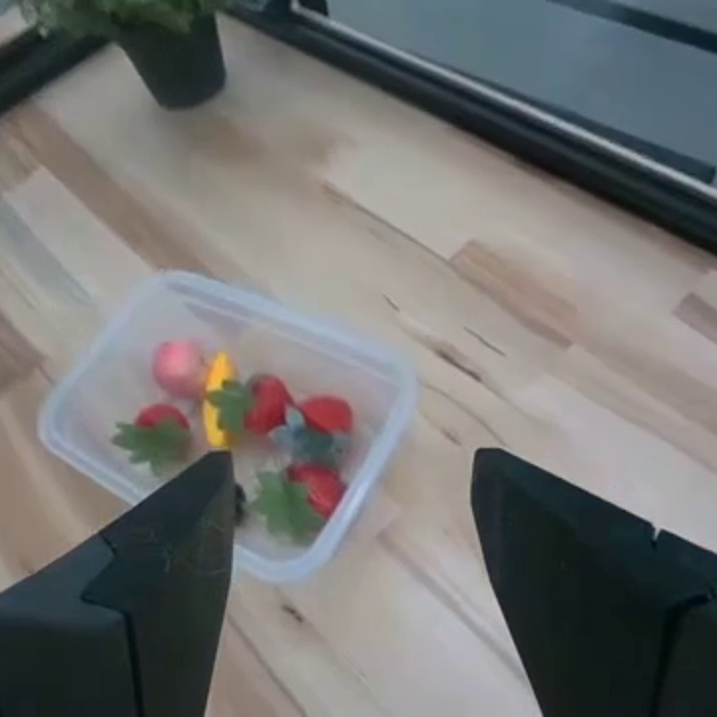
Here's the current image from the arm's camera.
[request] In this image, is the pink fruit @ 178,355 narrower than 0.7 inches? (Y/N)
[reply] N
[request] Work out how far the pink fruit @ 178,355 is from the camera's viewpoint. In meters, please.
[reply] 0.366 meters
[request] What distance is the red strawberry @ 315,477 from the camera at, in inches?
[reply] 12.2 inches
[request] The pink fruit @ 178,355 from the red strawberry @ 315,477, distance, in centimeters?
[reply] 11.0 centimeters
